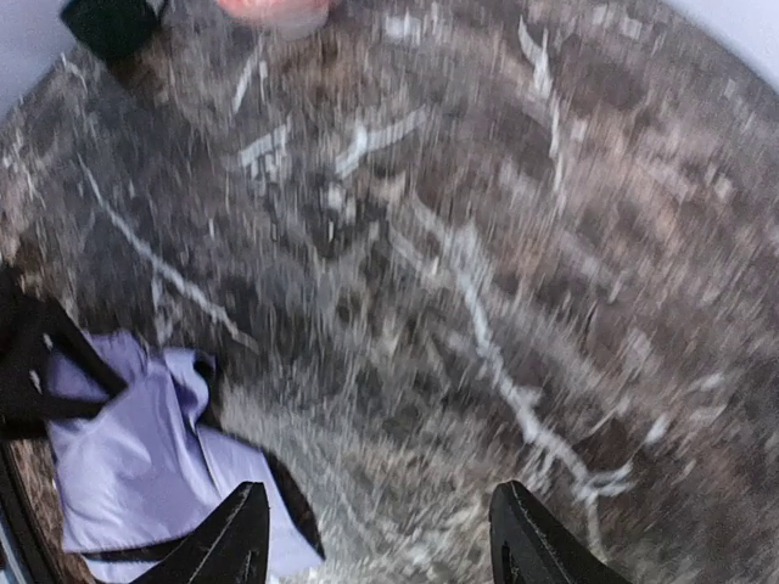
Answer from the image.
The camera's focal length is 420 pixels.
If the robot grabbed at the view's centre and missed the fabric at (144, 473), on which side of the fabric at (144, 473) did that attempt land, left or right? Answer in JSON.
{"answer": "right"}
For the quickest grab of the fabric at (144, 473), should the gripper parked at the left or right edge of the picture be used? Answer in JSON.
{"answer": "left"}
